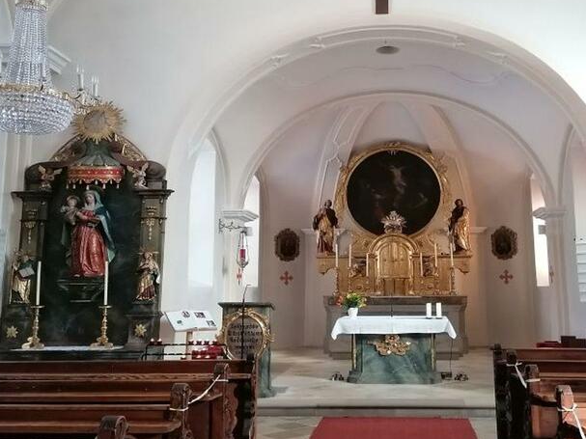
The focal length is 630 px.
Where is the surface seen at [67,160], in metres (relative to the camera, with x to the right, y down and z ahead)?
(-2.75, -0.73, 7.97)

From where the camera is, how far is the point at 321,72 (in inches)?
425

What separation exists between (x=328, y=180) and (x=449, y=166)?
9.56ft

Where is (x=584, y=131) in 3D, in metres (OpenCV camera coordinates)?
(3.63, -1.09, 7.48)

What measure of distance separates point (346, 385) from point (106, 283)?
12.3 ft

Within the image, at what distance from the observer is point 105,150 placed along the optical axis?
7923 millimetres

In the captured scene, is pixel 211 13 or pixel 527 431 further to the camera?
pixel 211 13

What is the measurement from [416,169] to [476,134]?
1.66 m

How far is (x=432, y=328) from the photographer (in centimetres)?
899

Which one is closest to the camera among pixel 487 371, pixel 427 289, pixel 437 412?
pixel 437 412

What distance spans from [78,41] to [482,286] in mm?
10310

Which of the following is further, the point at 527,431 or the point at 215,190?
the point at 215,190

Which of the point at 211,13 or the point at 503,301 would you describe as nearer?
the point at 211,13

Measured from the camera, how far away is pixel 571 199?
35.2 ft

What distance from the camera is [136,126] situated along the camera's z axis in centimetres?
799

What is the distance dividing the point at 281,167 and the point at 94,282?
8082 millimetres

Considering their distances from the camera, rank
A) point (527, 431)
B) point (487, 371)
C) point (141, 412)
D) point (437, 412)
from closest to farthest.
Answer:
point (141, 412) → point (527, 431) → point (437, 412) → point (487, 371)

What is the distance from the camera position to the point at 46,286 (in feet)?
25.7

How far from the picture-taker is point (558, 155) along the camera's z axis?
35.3 feet

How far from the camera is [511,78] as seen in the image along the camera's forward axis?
10125mm

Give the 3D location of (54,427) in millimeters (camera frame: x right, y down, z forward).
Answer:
(-960, 844, 2678)

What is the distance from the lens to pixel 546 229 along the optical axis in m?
11.5

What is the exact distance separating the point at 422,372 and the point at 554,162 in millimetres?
4629
